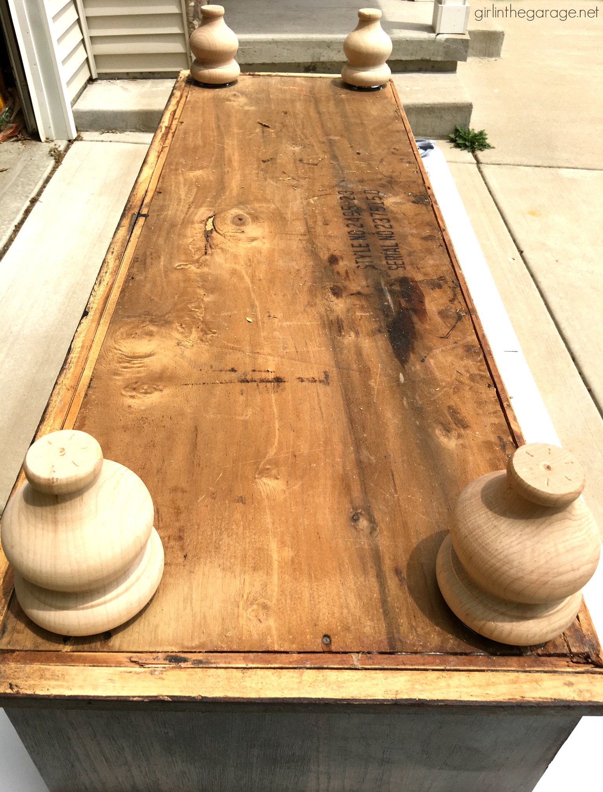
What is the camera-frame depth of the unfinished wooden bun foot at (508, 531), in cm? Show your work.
Edges: (526, 443), (525, 645)
Physical size across the line of sight ≈ 25.5 cm
Apparent size = √((526 − 525)² + (645 − 443)²) = 202 px
Focal length ≈ 660 px
Depth = focal length × physical size ÷ apparent size = 660 × 25.5 ÷ 202 = 83.3 cm
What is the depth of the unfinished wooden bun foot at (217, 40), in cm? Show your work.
Edges: (212, 5), (215, 84)
Physical size across the line of sight ≈ 29.0 cm
Apparent size = √((215 − 212)² + (84 − 5)²) = 79 px
Depth = focal length × physical size ÷ apparent size = 660 × 29.0 ÷ 79 = 242.3 cm
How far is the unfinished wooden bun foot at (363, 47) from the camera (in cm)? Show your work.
Edges: (368, 8), (365, 87)
Physical size across the line of sight ≈ 29.7 cm
Apparent size = √((368 − 365)² + (87 − 8)²) = 79 px
Depth = focal length × physical size ÷ apparent size = 660 × 29.7 ÷ 79 = 248.1 cm
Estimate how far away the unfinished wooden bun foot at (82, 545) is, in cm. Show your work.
Edges: (80, 430), (80, 636)
Physical size across the line of sight ≈ 25.8 cm
Apparent size = 636 − 430 = 206 px
Depth = focal length × physical size ÷ apparent size = 660 × 25.8 ÷ 206 = 82.7 cm
